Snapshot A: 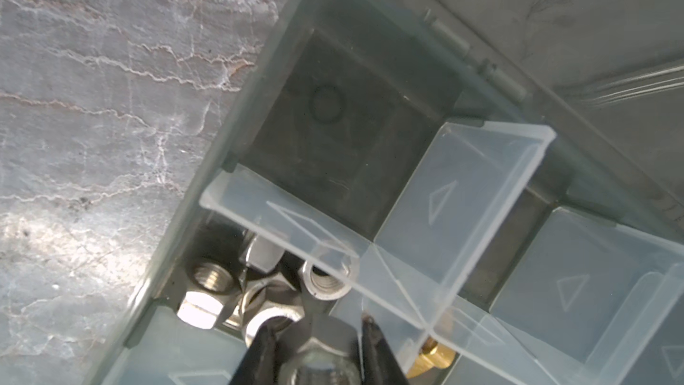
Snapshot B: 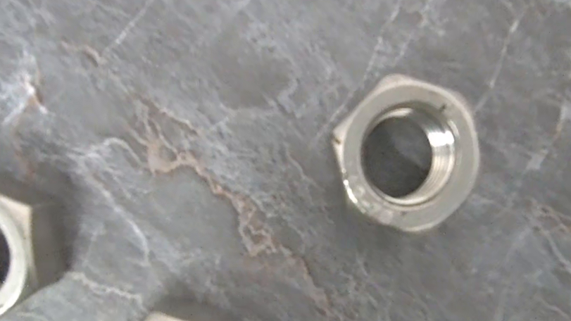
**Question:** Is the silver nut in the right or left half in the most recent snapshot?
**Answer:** Right

